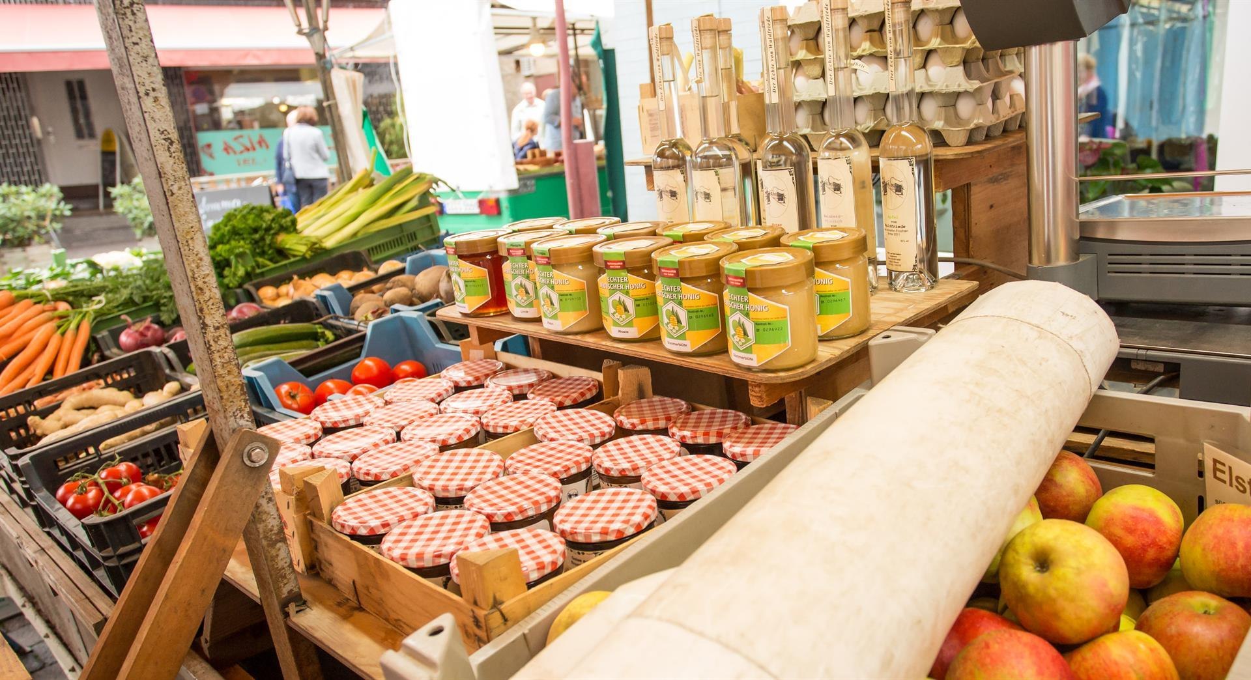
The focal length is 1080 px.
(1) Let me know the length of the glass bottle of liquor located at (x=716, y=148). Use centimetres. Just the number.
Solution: 24.4
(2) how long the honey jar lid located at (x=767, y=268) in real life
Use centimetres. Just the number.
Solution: 8.0
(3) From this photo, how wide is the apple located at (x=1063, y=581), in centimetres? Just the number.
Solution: 7.8
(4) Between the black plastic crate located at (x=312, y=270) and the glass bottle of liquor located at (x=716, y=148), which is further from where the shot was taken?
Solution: black plastic crate
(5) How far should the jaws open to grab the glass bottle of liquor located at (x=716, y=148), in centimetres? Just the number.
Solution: 5.3
